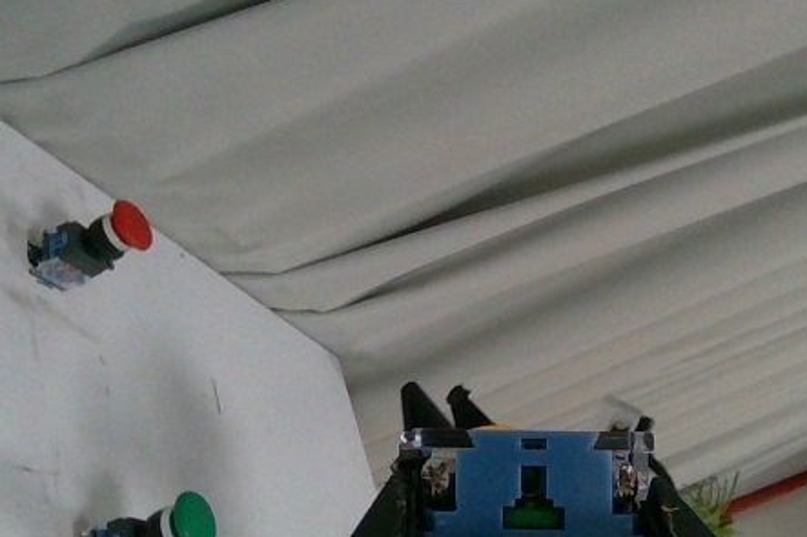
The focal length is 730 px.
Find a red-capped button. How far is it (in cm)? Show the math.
Position in the image: (130, 222)
Edge pixels: (113, 207), (150, 245)
Apparent span = sqrt((150 - 113)^2 + (245 - 207)^2) = 53 px
Actual span: about 3.4 cm
Depth = focal length * actual span / apparent span = 730 * 3.4 / 53 = 46.8 cm
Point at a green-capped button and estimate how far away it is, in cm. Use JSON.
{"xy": [194, 523], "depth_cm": 42.3}
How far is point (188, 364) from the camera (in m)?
0.63
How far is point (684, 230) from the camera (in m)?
0.94
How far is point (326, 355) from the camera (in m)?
1.00
